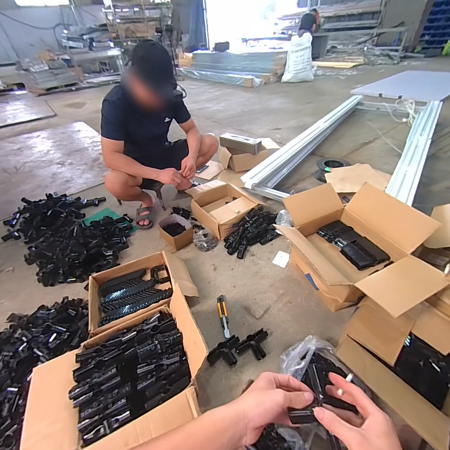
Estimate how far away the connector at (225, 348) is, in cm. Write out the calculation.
Opposite edges: (206, 359), (237, 359)
Real span across the line of sight ≈ 11.3 cm
Span in the image = 237 - 206 = 31 px
Focal length ≈ 220 px
Depth = focal length × real span / span in the image = 220 × 11.3 / 31 = 80.2 cm
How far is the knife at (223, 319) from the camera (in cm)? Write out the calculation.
Opposite edges: (220, 295), (227, 338)
Real span across the line of sight ≈ 18.6 cm
Span in the image = √((227 - 220)² + (338 - 295)²) = 44 px
Depth = focal length × real span / span in the image = 220 × 18.6 / 44 = 93.0 cm
